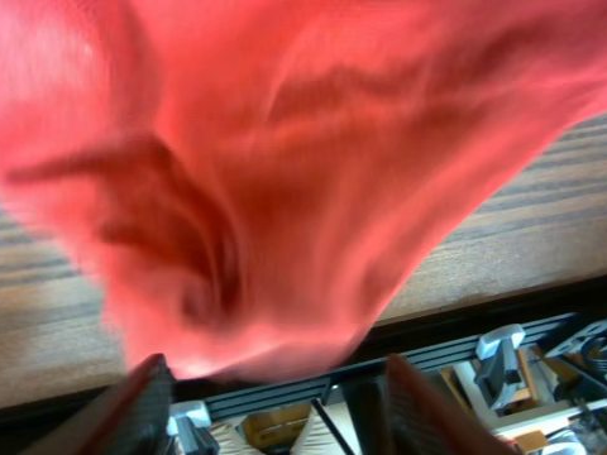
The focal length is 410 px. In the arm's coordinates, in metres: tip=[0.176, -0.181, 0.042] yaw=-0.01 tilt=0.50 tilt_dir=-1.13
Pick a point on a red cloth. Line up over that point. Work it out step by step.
Red cloth: pixel (249, 147)
Spot straight below the gripper: (237, 197)
Gap right in the image ≈ 0.005 m
Gap up in the image ≈ 0.018 m
Image right, in the arm's axes = (cos(yaw), sin(yaw)) = (cos(-0.01), sin(-0.01)) = (1.000, -0.010)
Image up, in the arm's axes = (-sin(yaw), cos(yaw)) = (0.010, 1.000)
Move = gap right × image right + gap up × image up = 0.005 × (1.000, -0.010) + 0.018 × (0.010, 1.000) = (0.005, 0.018) m
Target = tip + move = (0.176, -0.181) + (0.005, 0.018) = (0.181, -0.163) m
Distance to move = √(0.005² + 0.018²) = 0.019 m
Lined up to begin with (within 0.02 m)? 0.019 < 0.02, so yes
